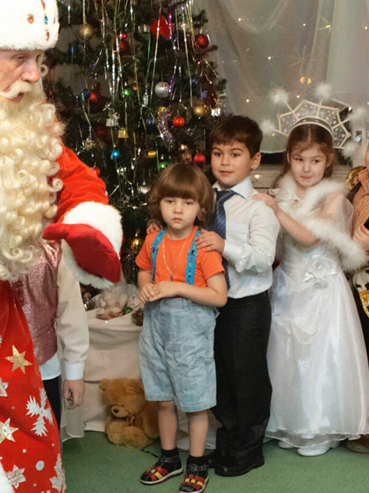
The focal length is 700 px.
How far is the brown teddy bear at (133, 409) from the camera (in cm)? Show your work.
Edges: (129, 378), (129, 446)
Real span ≈ 33.9 cm
Span in the image = 446 - 378 = 68 px
Distance from the camera = focal length × real span / span in the image = 700 × 33.9 / 68 = 349.0 cm
